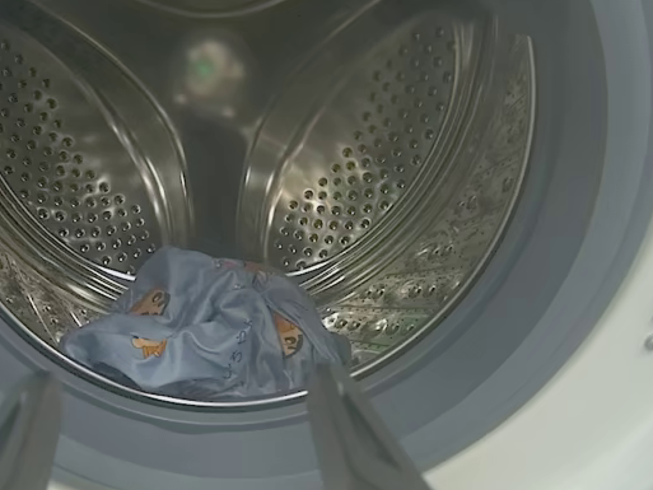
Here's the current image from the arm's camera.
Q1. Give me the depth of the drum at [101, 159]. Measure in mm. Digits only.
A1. 526

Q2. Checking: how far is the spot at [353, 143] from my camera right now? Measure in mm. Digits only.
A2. 581

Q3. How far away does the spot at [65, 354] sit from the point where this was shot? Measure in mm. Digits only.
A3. 337

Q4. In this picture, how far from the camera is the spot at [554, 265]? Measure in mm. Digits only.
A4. 286

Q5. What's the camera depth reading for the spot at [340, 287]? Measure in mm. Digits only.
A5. 620

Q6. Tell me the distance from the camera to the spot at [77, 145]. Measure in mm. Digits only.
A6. 518

